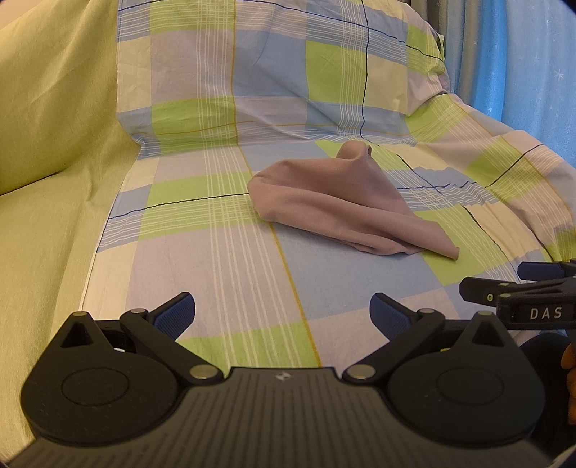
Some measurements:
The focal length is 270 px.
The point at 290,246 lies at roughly 0.30 meters from the camera.
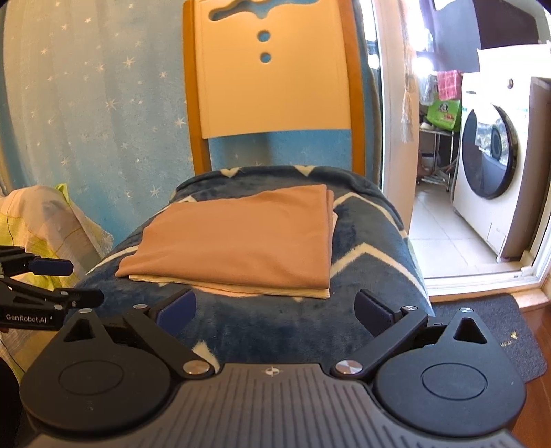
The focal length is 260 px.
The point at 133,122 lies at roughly 0.55 meters from the camera.
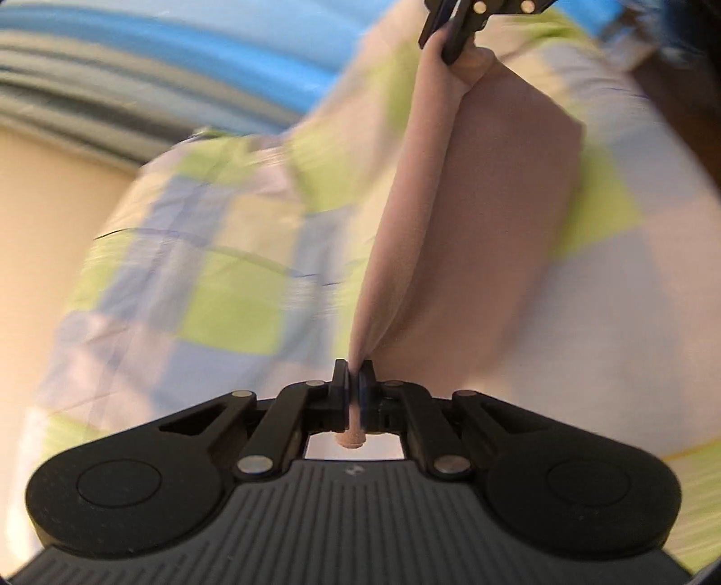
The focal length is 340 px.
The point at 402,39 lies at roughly 0.42 meters from the camera.
